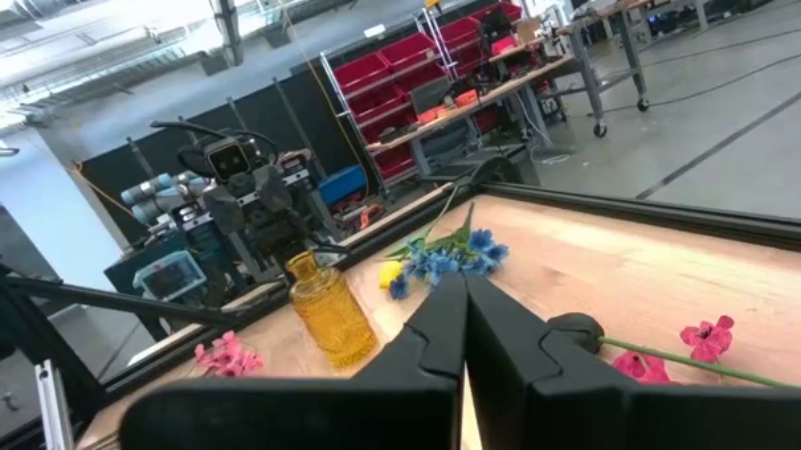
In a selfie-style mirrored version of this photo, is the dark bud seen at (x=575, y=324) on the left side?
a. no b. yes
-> b
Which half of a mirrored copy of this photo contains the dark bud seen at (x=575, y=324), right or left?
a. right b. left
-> b
